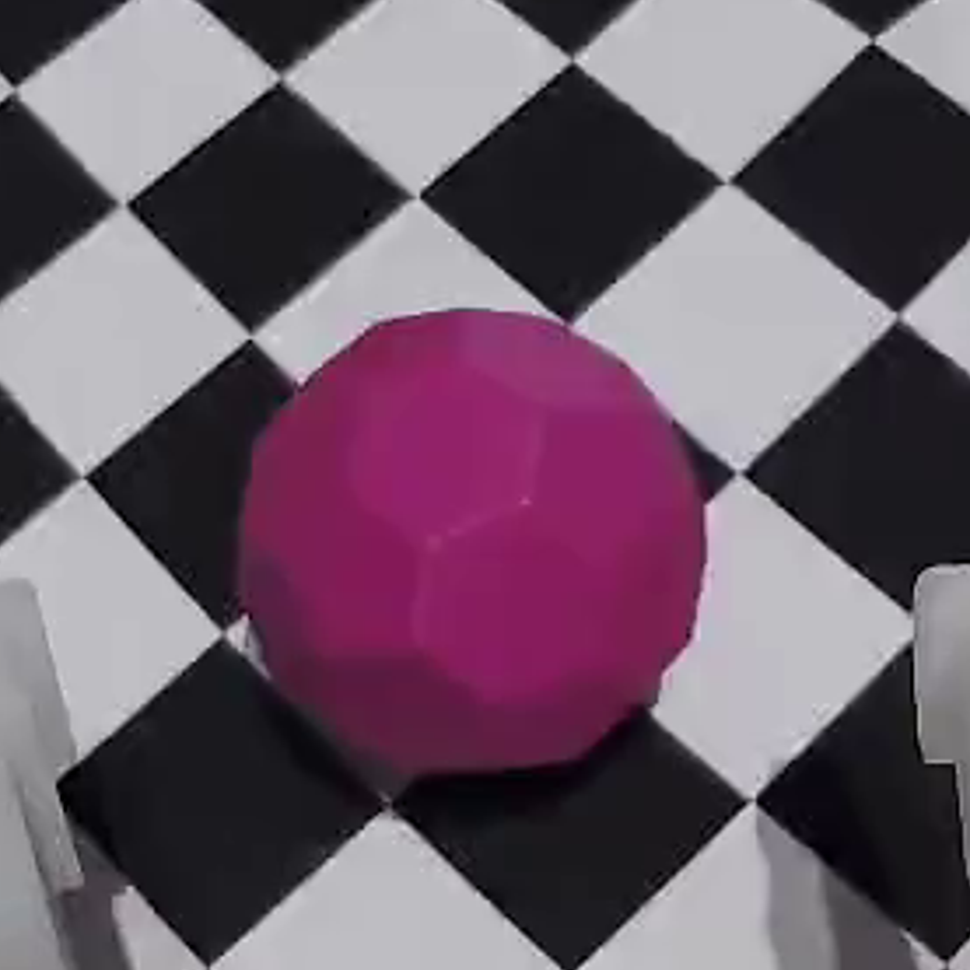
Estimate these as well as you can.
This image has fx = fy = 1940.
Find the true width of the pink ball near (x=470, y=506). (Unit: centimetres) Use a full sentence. The physical width of the pink ball near (x=470, y=506) comes out to 3.2 cm.
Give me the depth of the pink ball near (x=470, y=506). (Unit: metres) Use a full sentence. The pink ball near (x=470, y=506) is at a depth of 0.123 m.
